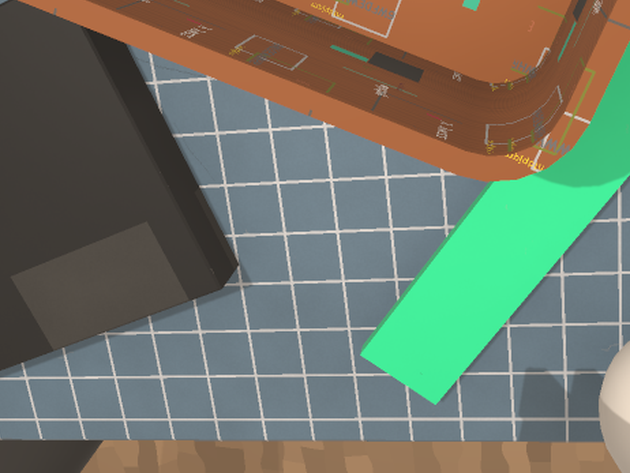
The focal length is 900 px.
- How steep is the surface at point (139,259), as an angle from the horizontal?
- 0 degrees
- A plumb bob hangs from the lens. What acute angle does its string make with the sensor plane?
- 65 degrees
